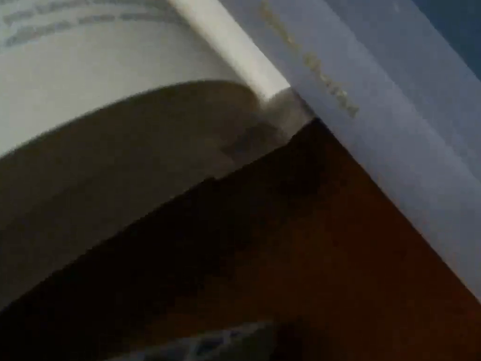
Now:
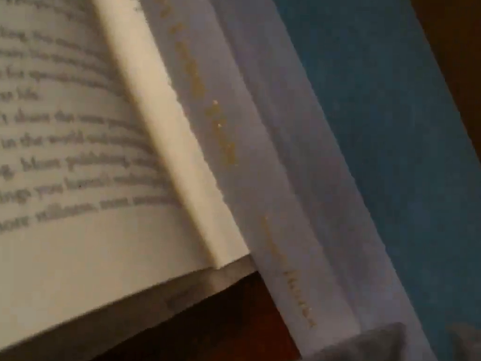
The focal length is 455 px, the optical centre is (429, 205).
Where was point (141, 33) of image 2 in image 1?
out of view
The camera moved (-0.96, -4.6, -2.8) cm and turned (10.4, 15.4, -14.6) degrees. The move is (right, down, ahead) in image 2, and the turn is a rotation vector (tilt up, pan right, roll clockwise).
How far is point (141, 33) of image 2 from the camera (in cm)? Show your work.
Same point in image 1: out of view, so can't triangulate
Depth by eye ≈ 13.9 cm
